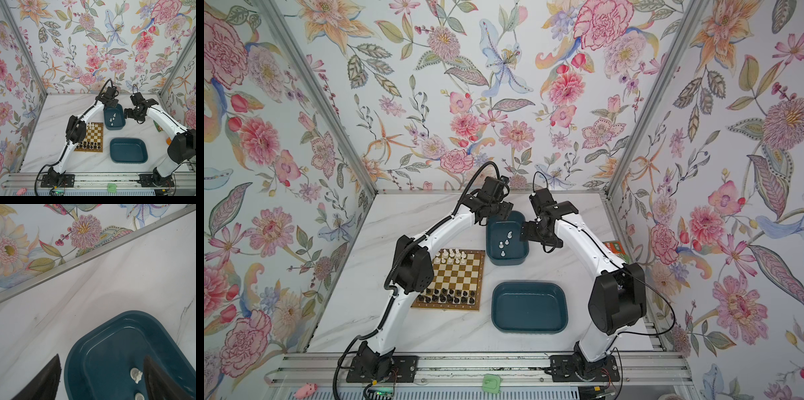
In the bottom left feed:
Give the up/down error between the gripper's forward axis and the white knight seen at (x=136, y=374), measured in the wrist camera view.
0.112 m down.
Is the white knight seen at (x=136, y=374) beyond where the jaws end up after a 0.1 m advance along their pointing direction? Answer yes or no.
No.
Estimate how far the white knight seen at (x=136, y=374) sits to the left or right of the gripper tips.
0.063 m to the right.
